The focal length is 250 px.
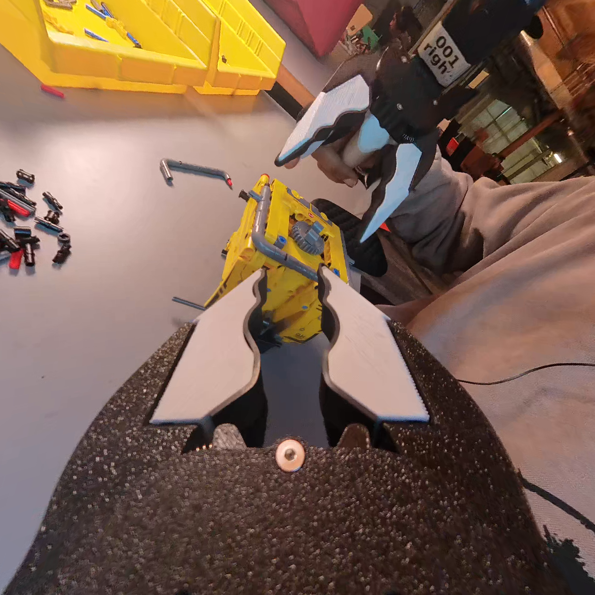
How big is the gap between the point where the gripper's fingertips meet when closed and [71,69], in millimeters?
300

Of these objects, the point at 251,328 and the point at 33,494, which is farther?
the point at 33,494

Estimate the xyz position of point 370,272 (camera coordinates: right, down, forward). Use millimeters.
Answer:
(130, -45, 446)

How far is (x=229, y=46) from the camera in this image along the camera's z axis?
50.6cm

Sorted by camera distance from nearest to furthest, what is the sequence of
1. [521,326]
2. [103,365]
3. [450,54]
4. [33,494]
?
[33,494]
[103,365]
[450,54]
[521,326]

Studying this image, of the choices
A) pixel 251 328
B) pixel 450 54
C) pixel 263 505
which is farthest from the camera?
pixel 450 54

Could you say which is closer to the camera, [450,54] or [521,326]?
[450,54]

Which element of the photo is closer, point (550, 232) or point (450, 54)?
point (450, 54)

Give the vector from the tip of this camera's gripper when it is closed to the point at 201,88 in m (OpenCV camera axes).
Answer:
(-0.153, -0.319, 0.246)

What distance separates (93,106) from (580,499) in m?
0.52

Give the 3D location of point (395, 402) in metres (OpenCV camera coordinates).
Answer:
(0.026, 0.028, 0.067)

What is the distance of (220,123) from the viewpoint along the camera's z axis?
1.312ft

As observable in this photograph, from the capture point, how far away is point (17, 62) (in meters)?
0.24

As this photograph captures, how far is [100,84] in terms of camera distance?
27.6 cm

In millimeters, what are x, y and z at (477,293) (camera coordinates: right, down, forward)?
(192, -4, 267)

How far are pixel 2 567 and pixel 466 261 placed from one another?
548mm

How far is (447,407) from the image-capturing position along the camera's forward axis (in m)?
0.07

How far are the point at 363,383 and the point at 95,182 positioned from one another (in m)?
0.28

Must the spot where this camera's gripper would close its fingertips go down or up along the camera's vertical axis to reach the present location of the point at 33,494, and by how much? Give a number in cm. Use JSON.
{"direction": "down", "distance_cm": 11.3}

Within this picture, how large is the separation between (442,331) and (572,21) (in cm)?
725.5

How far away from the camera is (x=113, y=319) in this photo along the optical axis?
18.3 centimetres

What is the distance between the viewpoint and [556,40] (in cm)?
423.5

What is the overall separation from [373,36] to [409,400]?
474.6 cm

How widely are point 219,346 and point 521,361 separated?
0.801 feet

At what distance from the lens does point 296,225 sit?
18.3cm

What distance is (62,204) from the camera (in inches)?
7.89

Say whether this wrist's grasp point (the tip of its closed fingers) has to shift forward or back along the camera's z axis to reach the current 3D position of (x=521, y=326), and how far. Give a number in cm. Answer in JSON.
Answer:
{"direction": "forward", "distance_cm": 7.0}
